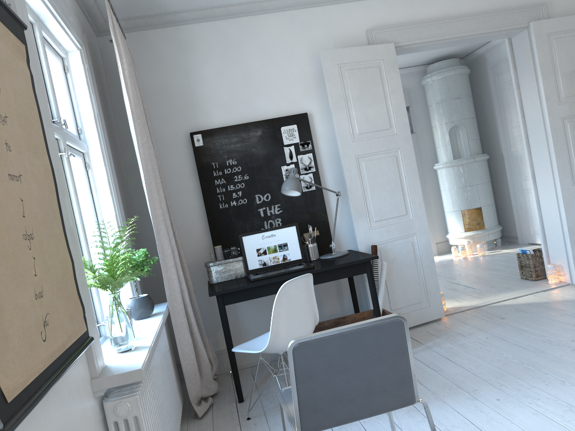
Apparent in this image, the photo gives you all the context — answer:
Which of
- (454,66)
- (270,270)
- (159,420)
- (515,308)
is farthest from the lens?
(454,66)

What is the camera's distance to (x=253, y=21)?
398cm

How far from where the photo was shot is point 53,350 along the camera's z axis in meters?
1.38

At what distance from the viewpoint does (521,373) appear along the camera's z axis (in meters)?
2.88

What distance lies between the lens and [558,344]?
320cm

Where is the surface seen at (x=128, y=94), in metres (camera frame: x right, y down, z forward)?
(-0.95, -0.78, 2.97)

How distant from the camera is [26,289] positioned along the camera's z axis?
1270 mm

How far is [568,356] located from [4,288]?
3.04 metres

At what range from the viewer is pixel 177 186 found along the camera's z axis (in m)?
3.90

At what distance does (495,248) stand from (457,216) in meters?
0.70

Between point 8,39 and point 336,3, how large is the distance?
312cm

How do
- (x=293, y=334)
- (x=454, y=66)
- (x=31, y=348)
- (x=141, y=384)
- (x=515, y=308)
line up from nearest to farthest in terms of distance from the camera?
(x=31, y=348) < (x=141, y=384) < (x=293, y=334) < (x=515, y=308) < (x=454, y=66)

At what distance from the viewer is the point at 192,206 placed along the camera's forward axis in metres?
3.92

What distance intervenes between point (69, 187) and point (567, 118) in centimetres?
410

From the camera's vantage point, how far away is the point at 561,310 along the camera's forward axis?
384cm

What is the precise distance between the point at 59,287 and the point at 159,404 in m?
0.97

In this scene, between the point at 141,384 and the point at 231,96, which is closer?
the point at 141,384

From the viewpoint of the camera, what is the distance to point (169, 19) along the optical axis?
3808mm

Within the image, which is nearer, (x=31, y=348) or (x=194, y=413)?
(x=31, y=348)

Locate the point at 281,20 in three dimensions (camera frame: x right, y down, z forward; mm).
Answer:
(-52, -1649, 4019)

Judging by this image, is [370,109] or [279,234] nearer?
[279,234]

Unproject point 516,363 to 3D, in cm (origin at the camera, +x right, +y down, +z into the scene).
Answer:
(139, 85, 302)

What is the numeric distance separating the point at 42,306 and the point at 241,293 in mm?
1954
